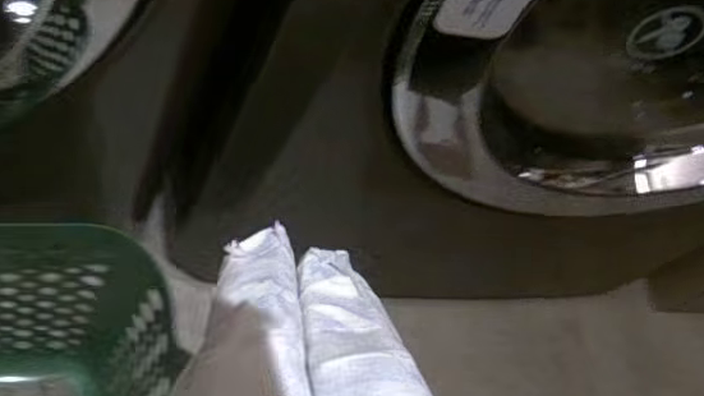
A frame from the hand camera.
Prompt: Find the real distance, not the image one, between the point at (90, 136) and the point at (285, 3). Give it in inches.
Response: 8.7

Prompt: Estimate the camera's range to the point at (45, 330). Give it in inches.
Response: 33.1

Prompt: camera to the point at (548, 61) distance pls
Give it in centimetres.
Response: 66.8

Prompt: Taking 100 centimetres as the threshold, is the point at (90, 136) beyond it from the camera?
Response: no

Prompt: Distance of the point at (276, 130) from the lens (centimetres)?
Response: 73.1

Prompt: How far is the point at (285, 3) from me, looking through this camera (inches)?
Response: 24.2

